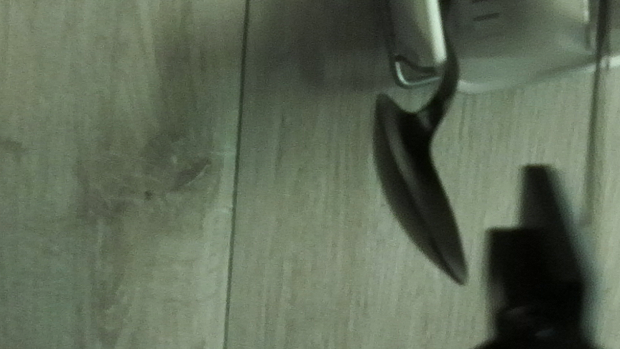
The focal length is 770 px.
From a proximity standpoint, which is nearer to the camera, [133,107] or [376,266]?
[133,107]

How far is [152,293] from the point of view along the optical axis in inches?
14.03

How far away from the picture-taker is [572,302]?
0.359 ft

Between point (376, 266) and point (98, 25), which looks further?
point (376, 266)

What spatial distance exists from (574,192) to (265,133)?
150 mm

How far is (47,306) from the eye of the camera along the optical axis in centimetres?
35.4

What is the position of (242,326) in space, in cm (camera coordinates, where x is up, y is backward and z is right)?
(-7.1, -36.5, -3.1)

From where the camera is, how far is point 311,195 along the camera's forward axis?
0.350 metres

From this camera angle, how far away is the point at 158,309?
0.359m

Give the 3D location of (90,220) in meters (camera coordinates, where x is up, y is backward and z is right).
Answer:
(-0.020, -0.345, -0.092)

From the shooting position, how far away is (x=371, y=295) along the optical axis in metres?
0.366

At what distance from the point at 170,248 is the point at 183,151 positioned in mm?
44

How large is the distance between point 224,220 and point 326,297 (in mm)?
60

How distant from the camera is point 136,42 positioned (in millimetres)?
327

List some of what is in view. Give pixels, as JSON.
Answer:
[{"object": "spoon", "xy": [419, 181]}]

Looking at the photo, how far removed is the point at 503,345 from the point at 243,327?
0.271m

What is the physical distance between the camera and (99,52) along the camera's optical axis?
327mm

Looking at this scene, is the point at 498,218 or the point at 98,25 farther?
the point at 498,218
